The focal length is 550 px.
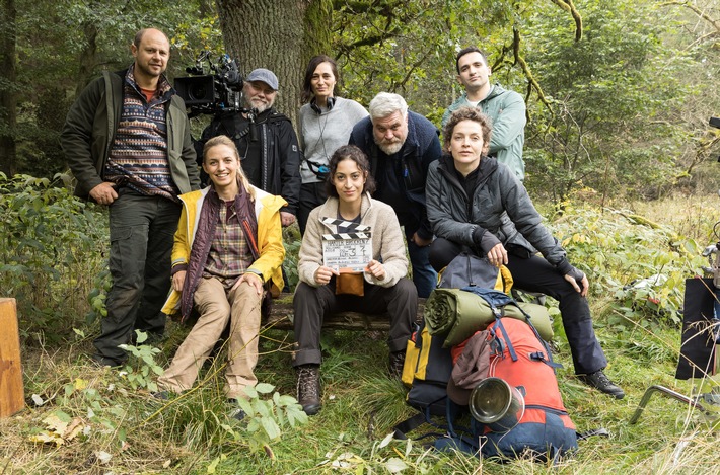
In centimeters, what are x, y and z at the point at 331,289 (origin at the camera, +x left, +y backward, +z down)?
(19, -353, 33)

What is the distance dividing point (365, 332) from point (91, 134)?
95.1 inches

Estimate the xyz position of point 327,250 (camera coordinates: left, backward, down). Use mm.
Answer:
(213, -3531, 85)

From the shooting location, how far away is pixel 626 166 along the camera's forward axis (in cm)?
1448

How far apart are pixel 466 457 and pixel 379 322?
127cm

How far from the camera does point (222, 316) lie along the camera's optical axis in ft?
10.9

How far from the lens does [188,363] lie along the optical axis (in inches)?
124

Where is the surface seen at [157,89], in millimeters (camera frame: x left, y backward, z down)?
(1423, -3844, -1041)

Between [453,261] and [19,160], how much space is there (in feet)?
47.4

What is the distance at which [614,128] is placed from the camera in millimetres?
14258

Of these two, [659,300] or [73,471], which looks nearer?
[73,471]

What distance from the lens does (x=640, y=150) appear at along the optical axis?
1406 cm

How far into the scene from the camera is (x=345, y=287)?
3.51 meters

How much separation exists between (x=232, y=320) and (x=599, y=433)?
6.98ft

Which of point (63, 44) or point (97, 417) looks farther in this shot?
point (63, 44)

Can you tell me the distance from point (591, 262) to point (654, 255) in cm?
56

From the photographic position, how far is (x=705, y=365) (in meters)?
2.67

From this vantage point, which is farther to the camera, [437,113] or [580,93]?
[580,93]

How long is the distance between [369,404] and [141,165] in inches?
86.4

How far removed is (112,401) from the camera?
2.84 meters

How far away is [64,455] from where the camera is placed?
8.02ft

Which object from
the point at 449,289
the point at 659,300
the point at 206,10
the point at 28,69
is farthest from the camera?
the point at 28,69

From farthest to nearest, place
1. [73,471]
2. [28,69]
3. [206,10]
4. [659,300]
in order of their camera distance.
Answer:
[28,69], [206,10], [659,300], [73,471]
